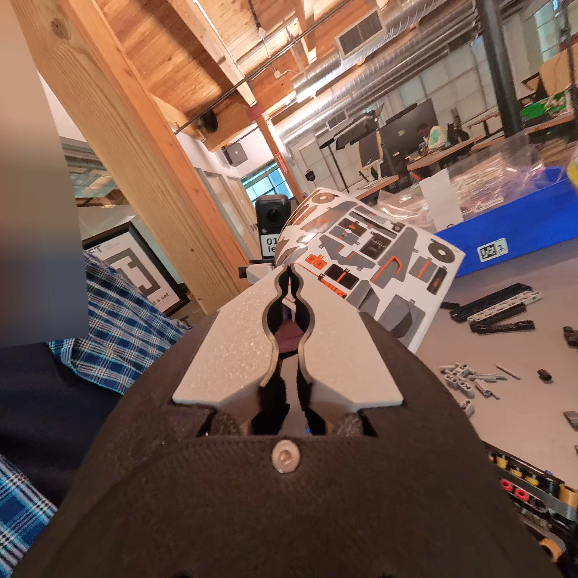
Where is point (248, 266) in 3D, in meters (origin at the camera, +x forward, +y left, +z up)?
(0.247, 0.041, 0.023)

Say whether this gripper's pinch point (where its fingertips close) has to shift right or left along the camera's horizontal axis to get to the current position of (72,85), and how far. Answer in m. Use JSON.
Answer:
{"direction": "left", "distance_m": 0.560}

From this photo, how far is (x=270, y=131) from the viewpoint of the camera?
4.83 m

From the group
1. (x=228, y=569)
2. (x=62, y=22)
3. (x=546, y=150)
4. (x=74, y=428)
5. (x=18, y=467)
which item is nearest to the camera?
(x=228, y=569)

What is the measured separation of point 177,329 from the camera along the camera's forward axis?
0.41 metres

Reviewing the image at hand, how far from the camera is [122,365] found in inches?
10.87

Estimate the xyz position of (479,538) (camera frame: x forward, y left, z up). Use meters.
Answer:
(0.040, -0.031, -0.041)

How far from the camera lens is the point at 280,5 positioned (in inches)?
129.90

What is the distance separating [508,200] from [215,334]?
1.639 feet

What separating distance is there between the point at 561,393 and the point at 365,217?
0.24m

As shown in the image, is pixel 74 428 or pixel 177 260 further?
pixel 177 260

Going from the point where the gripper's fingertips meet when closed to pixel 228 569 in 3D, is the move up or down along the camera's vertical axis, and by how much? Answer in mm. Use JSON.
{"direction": "down", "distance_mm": 57}

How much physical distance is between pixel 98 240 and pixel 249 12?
424.2 cm

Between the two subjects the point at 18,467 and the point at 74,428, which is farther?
the point at 74,428

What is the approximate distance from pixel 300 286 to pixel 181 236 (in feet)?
2.38

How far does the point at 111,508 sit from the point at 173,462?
0.42 inches

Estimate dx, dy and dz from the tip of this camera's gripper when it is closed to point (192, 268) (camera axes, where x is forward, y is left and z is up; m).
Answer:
(0.620, 0.308, 0.049)

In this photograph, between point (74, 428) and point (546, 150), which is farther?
point (546, 150)

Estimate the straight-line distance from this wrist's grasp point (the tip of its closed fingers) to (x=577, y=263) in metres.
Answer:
0.45

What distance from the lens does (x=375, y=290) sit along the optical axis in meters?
0.16

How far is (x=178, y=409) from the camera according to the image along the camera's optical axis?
6.2 centimetres

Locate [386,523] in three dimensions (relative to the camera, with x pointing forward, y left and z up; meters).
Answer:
(0.041, -0.017, -0.040)

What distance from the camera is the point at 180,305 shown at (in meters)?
0.83

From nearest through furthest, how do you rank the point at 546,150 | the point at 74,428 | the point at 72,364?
the point at 74,428, the point at 72,364, the point at 546,150

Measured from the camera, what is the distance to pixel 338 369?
72mm

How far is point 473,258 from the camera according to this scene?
431 mm

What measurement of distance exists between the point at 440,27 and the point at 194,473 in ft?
26.15
